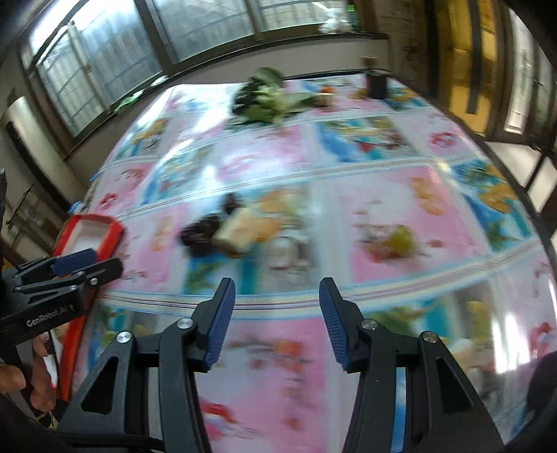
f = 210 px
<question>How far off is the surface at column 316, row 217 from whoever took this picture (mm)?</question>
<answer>Estimated at 198 mm.</answer>
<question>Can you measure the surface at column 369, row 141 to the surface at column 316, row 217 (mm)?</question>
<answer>The distance is about 147 mm.</answer>
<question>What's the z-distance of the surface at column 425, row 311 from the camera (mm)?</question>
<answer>121 mm from the camera.</answer>
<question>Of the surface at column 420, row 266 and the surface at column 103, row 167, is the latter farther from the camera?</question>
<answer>Yes</answer>
